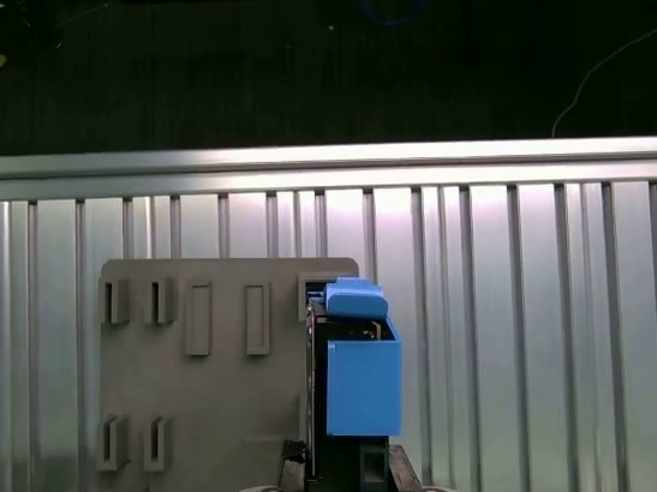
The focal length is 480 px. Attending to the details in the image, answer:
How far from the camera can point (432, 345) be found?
387 millimetres

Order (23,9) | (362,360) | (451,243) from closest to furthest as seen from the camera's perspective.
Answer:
(362,360), (451,243), (23,9)

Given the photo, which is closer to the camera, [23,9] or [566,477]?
[566,477]

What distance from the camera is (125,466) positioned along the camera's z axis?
36.3cm

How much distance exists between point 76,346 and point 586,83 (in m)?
1.318

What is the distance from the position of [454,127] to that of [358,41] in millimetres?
330

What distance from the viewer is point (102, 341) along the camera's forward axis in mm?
370

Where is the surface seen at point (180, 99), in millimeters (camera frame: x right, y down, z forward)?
(-375, -373, 1202)

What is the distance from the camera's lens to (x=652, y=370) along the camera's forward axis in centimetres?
39.2

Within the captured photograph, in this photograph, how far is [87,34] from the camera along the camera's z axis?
1.206m

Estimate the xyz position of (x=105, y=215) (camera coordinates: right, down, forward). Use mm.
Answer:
(-183, -25, 384)

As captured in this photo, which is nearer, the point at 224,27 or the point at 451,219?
the point at 451,219

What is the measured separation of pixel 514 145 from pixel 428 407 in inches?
8.91

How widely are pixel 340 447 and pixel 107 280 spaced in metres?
0.287

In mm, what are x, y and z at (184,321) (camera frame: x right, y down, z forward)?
(-113, 59, 367)

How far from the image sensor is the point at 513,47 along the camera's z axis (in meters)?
1.236

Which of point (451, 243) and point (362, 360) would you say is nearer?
point (362, 360)

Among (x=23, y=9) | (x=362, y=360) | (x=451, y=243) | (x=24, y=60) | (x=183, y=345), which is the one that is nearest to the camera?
(x=362, y=360)

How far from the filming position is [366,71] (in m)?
1.221

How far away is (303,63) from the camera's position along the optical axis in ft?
3.994

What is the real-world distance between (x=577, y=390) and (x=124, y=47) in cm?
126.1

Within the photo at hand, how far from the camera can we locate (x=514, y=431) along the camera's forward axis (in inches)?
15.16

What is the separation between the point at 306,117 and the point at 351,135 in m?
0.121
